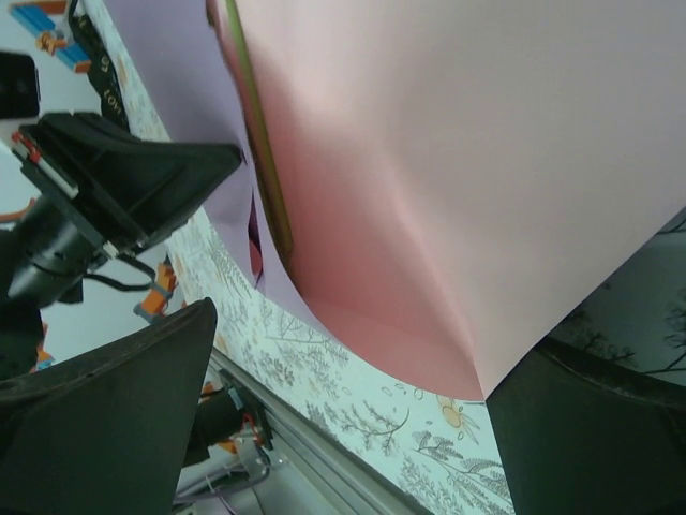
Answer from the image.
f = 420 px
Operator: At what distance from the camera does the spot at pixel (214,18) appear? No need to be exact. Answer in a sentence.
Robot: The photo places the spot at pixel (214,18) at a depth of 24 centimetres.
Operator: At what distance from the camera does the spot at pixel (302,352) appear? No need to be exact. Answer in a sentence.
Robot: The photo places the spot at pixel (302,352) at a depth of 33 centimetres.
Operator: At what distance from the camera does the spot at pixel (429,490) appear? No need to be exact. Answer in a sentence.
Robot: The photo places the spot at pixel (429,490) at a depth of 23 centimetres.
